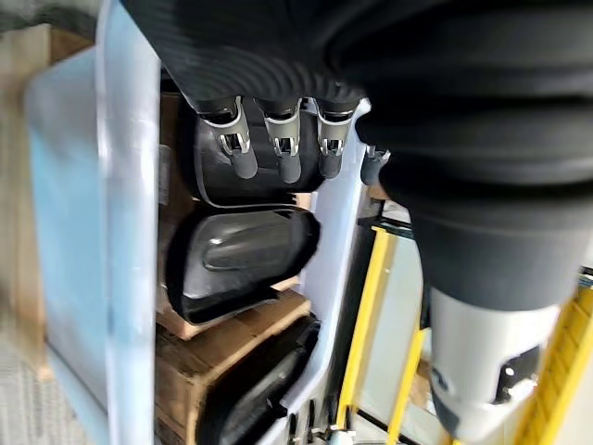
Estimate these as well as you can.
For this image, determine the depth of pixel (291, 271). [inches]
20.7 inches
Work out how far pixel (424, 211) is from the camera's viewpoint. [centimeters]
6.4 centimeters
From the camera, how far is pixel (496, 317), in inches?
2.6 inches
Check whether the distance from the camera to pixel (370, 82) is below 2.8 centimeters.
no
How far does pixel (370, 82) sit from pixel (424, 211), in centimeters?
3.0 centimeters
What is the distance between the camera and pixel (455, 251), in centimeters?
6.3 centimeters
